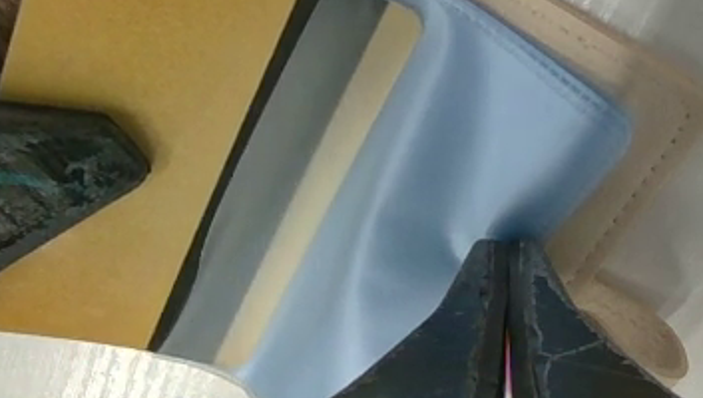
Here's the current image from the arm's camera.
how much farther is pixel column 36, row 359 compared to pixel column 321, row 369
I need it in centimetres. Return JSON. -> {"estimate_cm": 2.9}
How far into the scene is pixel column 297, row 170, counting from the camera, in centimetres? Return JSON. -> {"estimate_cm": 15.3}
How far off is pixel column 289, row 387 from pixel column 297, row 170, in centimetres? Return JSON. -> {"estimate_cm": 5.0}
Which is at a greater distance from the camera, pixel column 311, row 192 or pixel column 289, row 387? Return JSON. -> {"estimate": "pixel column 289, row 387"}
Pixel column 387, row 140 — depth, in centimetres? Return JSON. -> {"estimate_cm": 14.6}
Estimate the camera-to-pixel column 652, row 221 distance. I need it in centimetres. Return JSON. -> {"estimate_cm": 14.4}
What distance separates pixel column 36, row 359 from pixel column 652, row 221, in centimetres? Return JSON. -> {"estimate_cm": 13.5}
